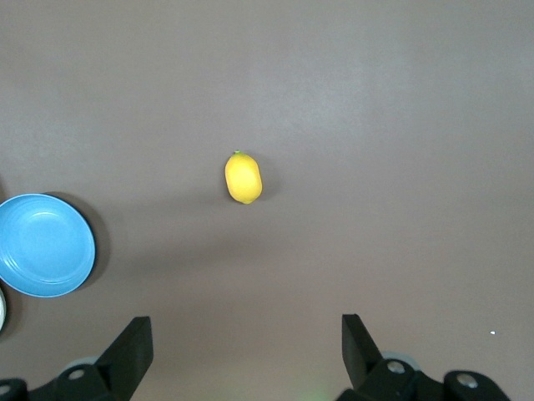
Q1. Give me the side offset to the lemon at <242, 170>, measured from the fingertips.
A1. 3.0 cm left

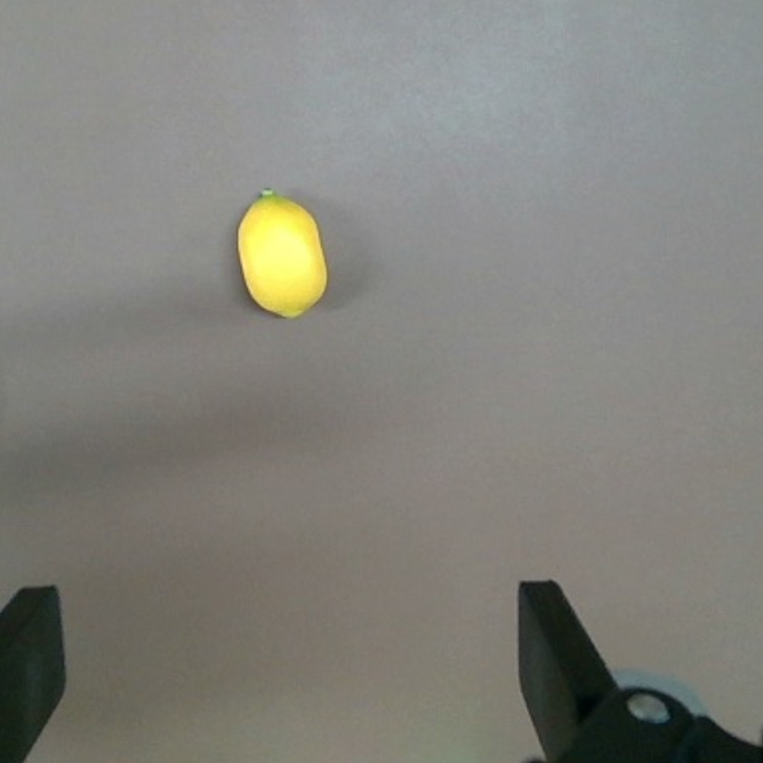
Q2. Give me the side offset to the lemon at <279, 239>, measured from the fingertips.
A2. 3.0 cm left

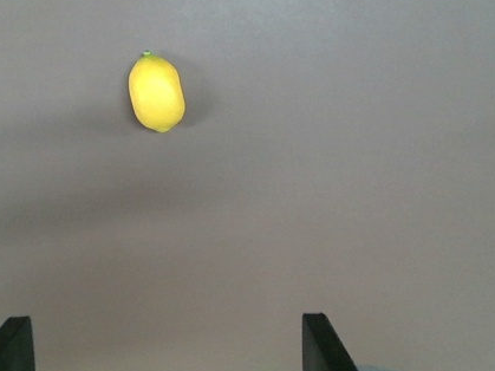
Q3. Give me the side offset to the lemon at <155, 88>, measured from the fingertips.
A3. 3.4 cm left

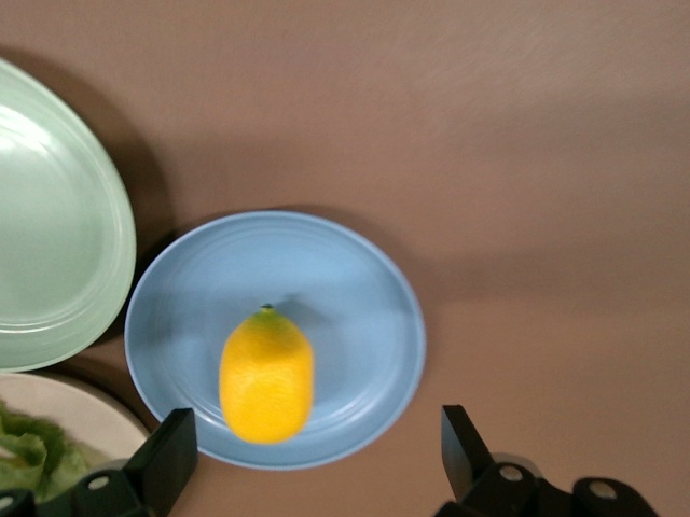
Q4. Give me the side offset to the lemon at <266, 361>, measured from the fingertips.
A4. 3.5 cm left

